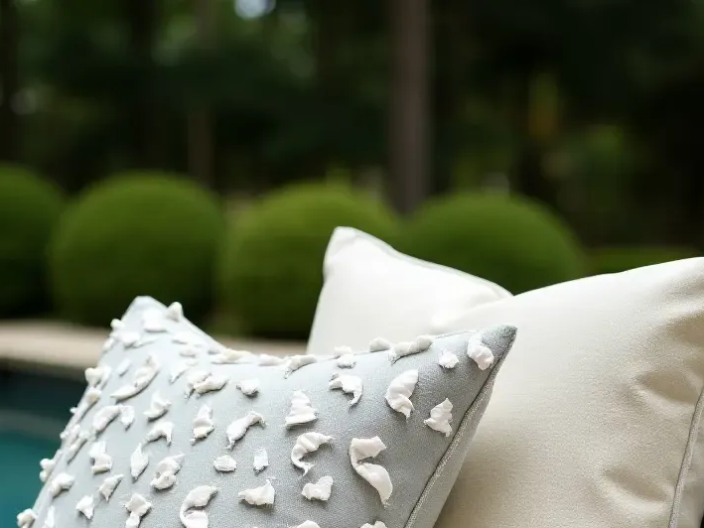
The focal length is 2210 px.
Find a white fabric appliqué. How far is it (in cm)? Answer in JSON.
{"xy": [368, 467], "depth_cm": 188.3}
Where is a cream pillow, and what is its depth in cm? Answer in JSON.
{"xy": [562, 525], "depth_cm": 195.5}
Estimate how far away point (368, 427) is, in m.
1.890
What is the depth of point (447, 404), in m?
1.885
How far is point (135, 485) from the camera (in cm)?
199.0
